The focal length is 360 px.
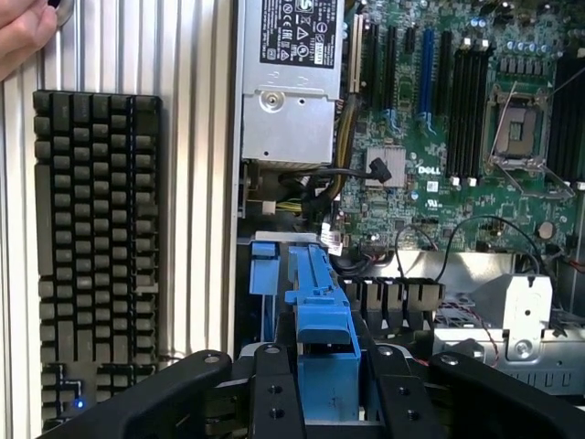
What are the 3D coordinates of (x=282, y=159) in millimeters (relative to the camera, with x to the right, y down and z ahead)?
(-6, -44, 248)

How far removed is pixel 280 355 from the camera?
10.7cm

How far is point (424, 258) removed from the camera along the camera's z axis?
43.7 centimetres

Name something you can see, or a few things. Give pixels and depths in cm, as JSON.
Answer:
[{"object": "motherboard", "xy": [456, 138], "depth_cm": 41.0}, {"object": "keyboard", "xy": [96, 248], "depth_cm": 37.4}, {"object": "blue rail", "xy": [322, 316], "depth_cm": 12.6}]

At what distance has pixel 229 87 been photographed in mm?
402

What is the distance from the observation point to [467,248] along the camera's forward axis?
0.43 metres

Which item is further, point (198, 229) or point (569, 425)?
point (198, 229)

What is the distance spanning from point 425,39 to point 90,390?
539 millimetres

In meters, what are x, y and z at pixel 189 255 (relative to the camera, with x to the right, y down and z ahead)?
(-0.117, 0.037, 0.411)

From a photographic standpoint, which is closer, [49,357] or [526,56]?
[49,357]

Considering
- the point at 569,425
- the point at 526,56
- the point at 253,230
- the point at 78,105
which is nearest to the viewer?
the point at 569,425

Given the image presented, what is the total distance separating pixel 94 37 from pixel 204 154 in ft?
0.56

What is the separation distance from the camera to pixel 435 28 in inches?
15.60

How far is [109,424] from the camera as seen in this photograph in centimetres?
7.6

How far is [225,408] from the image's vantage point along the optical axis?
0.329 ft

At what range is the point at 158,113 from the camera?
379 mm

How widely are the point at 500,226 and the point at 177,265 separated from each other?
376mm

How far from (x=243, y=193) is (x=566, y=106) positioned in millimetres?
400
